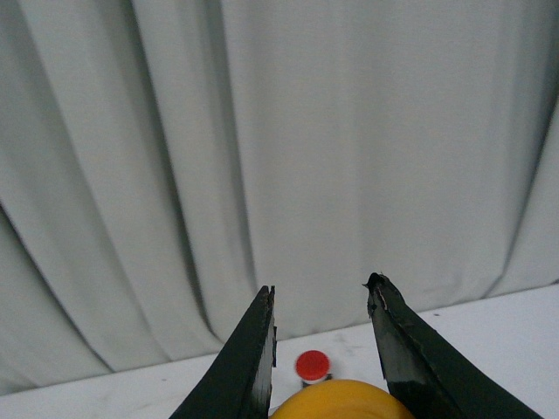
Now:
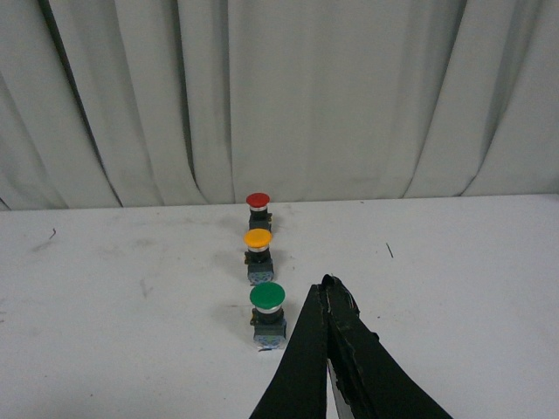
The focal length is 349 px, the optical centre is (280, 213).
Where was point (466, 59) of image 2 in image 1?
out of view
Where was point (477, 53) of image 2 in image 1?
out of view
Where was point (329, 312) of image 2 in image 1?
on the gripper
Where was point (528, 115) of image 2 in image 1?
out of view
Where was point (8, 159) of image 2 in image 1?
out of view
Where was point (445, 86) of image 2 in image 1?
out of view
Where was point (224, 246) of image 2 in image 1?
out of view
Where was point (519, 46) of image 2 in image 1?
out of view
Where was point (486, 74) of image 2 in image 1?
out of view
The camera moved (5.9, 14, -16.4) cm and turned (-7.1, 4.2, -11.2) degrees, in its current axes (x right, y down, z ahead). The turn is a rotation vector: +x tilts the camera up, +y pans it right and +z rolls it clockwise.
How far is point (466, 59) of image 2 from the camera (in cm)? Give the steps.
Match in image 1: out of view, so can't triangulate
Depth by eye ≈ 51.3 cm
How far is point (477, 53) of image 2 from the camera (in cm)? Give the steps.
Match in image 1: out of view, so can't triangulate
Depth by eye ≈ 50.9 cm
